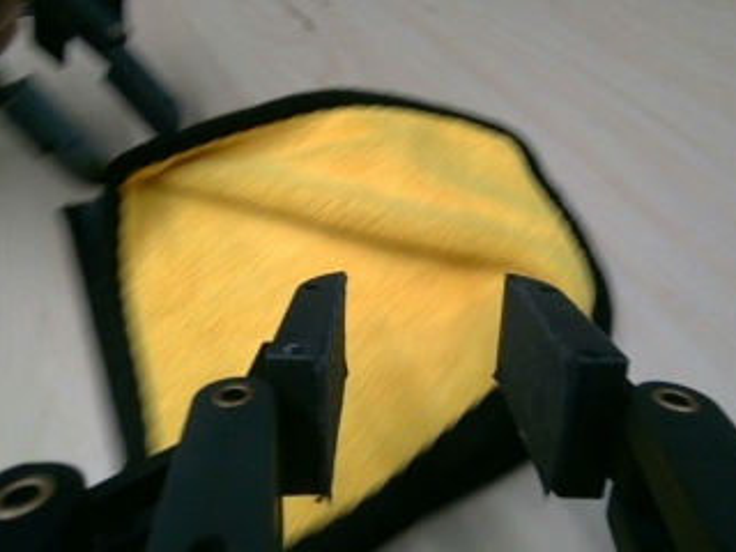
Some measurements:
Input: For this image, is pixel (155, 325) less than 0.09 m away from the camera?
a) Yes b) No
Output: b)
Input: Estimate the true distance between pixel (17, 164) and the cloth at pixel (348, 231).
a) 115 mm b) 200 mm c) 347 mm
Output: b)
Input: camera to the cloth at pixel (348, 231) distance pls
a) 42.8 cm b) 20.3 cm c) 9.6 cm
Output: b)
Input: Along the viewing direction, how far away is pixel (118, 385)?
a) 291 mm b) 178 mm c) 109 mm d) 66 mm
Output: b)
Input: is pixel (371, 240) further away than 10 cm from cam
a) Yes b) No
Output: a)
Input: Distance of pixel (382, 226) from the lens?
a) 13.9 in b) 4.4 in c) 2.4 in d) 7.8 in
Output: d)
